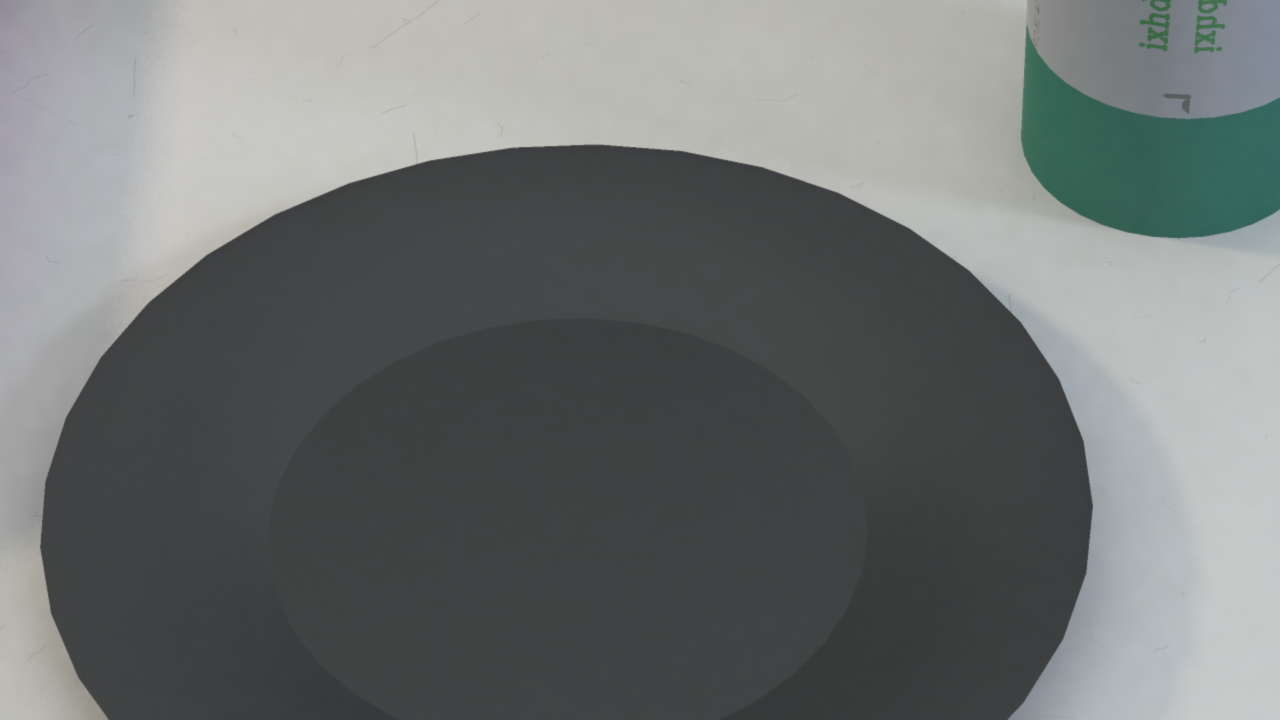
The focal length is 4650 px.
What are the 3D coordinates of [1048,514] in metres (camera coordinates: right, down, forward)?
(0.095, 0.036, 1.081)

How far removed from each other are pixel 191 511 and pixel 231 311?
0.214 feet

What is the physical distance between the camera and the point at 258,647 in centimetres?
106.5

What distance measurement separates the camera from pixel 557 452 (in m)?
1.11

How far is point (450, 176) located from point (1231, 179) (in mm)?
195

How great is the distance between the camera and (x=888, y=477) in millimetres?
1101

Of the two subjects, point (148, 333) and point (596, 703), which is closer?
point (596, 703)

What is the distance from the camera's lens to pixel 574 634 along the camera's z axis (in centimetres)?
107.0

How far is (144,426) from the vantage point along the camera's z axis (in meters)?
1.11

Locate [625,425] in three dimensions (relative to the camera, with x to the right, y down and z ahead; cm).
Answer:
(-0.3, 1.6, 111.8)

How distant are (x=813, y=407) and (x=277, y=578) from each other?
0.14 meters

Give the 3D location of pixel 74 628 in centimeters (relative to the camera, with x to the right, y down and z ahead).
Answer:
(-12.9, 6.1, 106.0)

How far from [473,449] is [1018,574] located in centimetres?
13.8

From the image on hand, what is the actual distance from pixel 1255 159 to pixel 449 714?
0.26m

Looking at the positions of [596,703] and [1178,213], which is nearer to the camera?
[596,703]

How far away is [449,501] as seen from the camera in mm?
1102

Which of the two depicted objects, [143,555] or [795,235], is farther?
[795,235]

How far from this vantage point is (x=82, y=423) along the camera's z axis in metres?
1.11

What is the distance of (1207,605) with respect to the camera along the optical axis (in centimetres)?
107.8

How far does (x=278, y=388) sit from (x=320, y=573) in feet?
0.19

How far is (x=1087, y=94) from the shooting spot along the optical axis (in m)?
1.15
